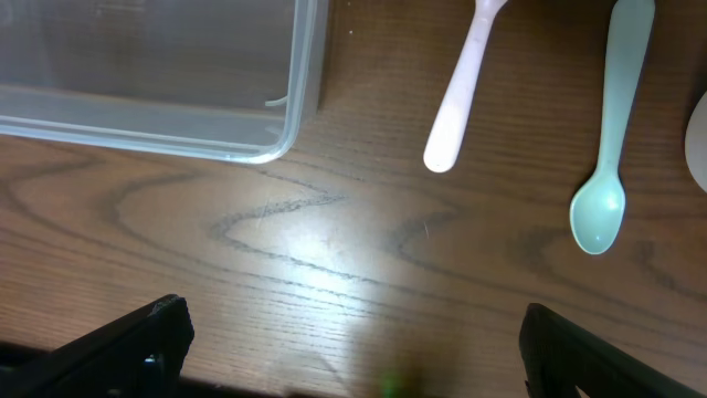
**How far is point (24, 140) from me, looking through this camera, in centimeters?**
Around 28.4 cm

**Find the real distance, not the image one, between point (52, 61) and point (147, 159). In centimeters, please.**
Around 9.5 cm

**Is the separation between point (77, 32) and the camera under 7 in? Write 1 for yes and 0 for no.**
0

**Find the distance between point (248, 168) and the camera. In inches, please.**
Around 10.5 in

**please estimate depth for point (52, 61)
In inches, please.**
Around 10.3 in

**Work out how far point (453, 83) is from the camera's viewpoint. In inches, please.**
Around 9.1 in

